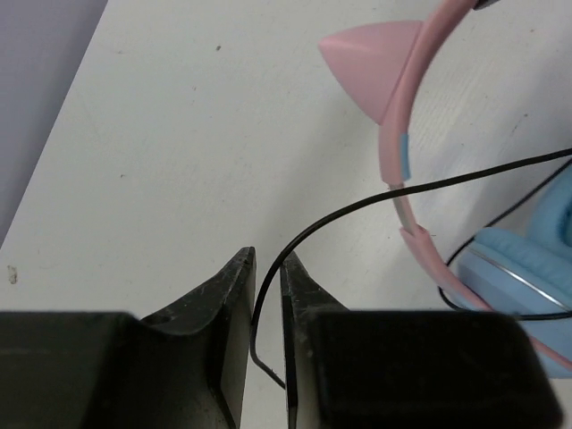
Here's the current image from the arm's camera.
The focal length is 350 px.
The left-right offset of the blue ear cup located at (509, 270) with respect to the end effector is 0.12 m to the right.
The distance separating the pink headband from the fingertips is 0.10 m.
